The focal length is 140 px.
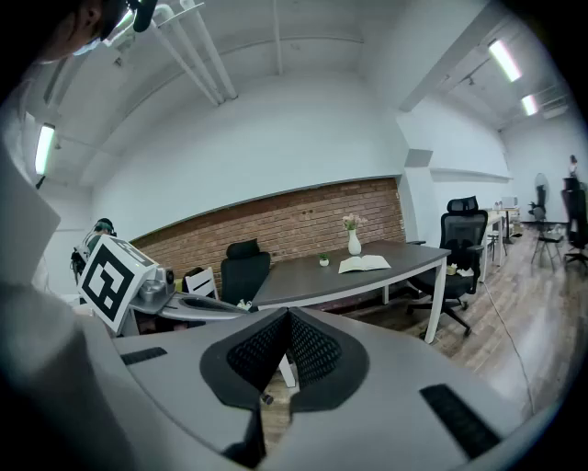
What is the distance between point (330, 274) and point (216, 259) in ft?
4.03

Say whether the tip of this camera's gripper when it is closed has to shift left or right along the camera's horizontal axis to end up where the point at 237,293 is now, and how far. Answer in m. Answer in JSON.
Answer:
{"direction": "left", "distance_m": 0.452}

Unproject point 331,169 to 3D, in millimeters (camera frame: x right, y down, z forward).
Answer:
(378, -665, 1203)

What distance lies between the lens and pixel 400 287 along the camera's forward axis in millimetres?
1405

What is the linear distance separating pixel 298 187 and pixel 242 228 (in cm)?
69.8

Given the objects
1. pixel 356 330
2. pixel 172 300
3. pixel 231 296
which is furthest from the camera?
pixel 231 296

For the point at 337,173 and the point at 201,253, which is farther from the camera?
the point at 201,253

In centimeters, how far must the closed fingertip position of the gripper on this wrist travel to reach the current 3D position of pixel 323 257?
87.6

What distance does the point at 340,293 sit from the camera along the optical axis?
0.60 metres

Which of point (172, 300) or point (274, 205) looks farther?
point (274, 205)

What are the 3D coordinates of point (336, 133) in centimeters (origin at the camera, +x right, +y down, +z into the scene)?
(46.1, -107.9, 117.2)

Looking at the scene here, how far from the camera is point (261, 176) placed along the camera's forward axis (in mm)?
1218

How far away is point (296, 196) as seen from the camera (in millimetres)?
1358

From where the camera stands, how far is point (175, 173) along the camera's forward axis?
121.9 centimetres

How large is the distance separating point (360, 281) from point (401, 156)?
1.42 metres

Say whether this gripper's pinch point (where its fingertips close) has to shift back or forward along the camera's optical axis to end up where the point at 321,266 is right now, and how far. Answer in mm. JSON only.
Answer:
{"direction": "forward", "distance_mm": 861}

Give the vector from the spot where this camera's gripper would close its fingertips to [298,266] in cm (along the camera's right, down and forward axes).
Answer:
(6.2, 15.8, 99.6)

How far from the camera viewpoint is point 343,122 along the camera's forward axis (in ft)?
3.81

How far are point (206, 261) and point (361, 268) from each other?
152.5 cm

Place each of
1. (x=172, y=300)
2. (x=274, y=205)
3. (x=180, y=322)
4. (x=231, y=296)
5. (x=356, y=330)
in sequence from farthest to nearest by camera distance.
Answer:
(x=274, y=205) > (x=231, y=296) > (x=172, y=300) > (x=180, y=322) > (x=356, y=330)

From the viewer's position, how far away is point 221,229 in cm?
139.3

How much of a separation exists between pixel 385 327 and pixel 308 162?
5.598 ft

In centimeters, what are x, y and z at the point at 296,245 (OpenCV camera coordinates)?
(5.1, 5.1, 138.9)

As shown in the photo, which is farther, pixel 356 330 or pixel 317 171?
pixel 317 171

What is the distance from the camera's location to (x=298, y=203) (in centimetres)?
136.4

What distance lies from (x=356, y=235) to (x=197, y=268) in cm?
160.6

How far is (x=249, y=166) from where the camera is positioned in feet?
3.97
